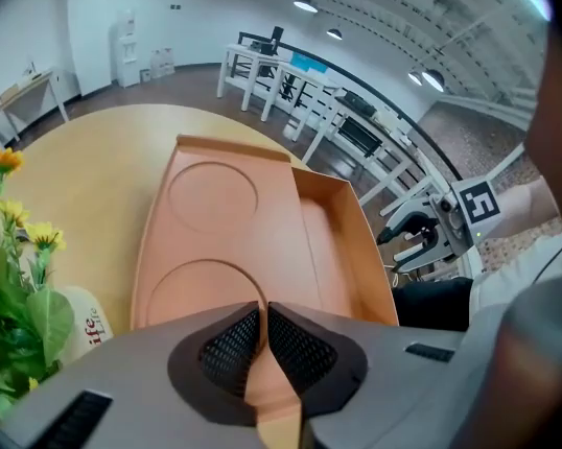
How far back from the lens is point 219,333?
About 2.4 inches
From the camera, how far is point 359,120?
About 41.5 inches
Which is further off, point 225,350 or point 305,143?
Point 305,143
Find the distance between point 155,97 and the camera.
About 58.4 inches
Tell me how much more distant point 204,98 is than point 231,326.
About 66.8 inches
